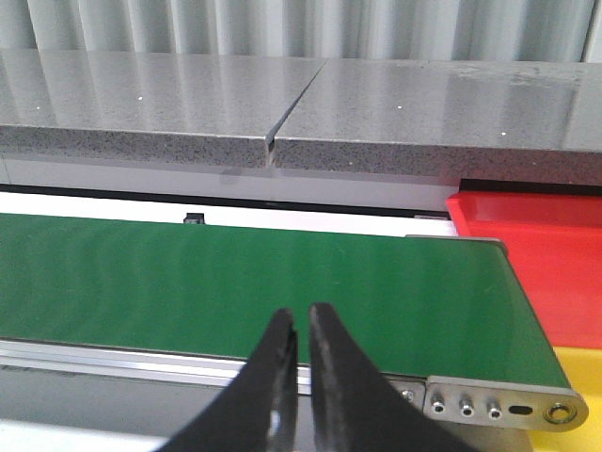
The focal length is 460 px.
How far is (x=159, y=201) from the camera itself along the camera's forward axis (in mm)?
613

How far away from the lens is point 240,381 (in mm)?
79

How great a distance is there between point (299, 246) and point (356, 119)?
0.951ft

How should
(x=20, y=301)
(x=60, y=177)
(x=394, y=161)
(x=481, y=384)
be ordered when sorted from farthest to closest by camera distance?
(x=60, y=177) > (x=394, y=161) > (x=20, y=301) > (x=481, y=384)

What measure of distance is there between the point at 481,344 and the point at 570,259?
26.7 centimetres

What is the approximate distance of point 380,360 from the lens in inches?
10.22

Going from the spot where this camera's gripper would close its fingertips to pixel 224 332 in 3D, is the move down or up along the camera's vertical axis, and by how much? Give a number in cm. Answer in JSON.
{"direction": "down", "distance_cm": 3.9}

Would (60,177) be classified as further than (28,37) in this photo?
No

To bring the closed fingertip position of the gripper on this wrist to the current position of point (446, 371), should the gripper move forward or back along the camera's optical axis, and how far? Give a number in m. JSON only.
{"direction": "forward", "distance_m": 0.137}

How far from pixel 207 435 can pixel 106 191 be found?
61.1cm

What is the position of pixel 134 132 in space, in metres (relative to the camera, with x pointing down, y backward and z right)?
(-0.098, -0.553, -0.194)

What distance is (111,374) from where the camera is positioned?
27.4 centimetres

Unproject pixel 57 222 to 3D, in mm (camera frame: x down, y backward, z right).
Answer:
(6, -399, -205)

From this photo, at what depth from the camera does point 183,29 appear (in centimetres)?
107.7

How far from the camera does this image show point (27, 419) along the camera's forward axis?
30.8 centimetres

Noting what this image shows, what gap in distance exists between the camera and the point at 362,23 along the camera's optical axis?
1.025 metres

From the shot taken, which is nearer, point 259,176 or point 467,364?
point 467,364

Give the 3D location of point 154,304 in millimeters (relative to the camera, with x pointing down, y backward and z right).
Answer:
(58, -303, -93)

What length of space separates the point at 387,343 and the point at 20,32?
1.268 metres

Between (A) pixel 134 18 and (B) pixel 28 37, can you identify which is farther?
(B) pixel 28 37

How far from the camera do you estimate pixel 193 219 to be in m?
0.528

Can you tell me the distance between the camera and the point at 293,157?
541mm

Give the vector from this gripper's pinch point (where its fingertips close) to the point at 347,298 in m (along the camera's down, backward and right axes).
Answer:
(0.023, -0.192, 0.030)

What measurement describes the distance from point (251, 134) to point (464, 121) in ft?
0.899

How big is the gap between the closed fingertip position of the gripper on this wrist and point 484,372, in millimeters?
177

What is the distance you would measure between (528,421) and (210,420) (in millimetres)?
234

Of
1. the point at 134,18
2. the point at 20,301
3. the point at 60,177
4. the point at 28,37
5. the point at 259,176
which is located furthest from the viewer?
the point at 28,37
